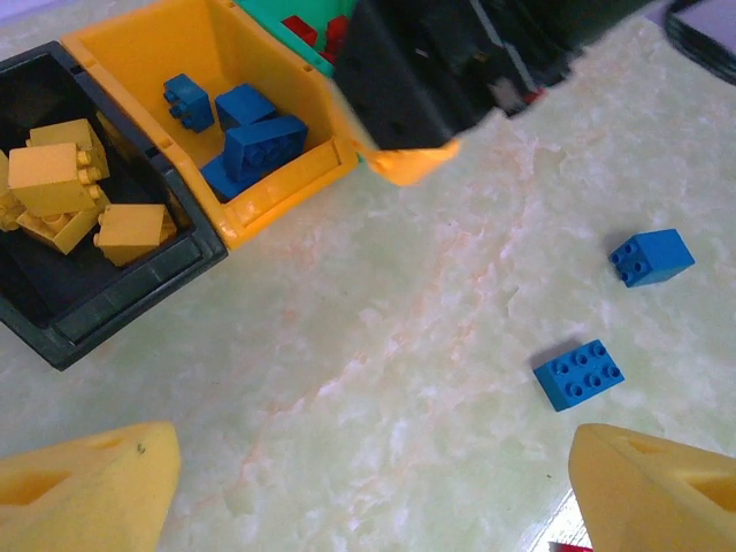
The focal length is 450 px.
Find the blue brick seen at (587, 370) in the image. Is the yellow lego seen at (131, 229) to the right or left of it? left
Given a maximum jaw aperture of 1 centimetre, is the blue brick seen at (587, 370) too wide to be grasped between the jaws? Yes or no? Yes.
If the blue brick seen at (587, 370) were slid to the yellow lego seen at (131, 229), which way would it move in the image, down or up? up
